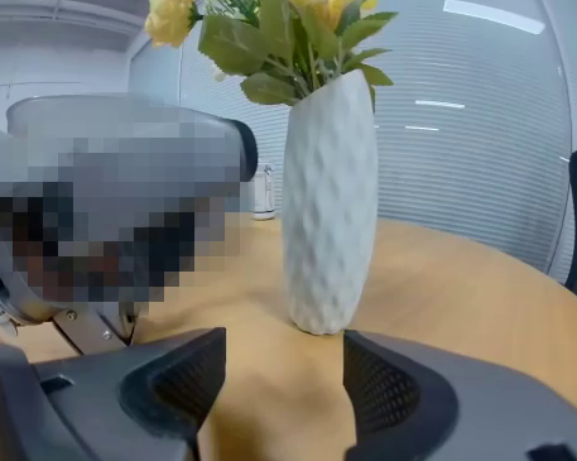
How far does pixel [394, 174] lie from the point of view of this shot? 0.687 metres
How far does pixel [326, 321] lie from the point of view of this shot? 0.135 metres
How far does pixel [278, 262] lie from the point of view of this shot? 0.294 metres
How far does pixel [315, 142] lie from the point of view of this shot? 0.105 metres
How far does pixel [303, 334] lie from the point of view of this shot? 0.150 metres
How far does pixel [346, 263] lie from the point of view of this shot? 0.121 metres
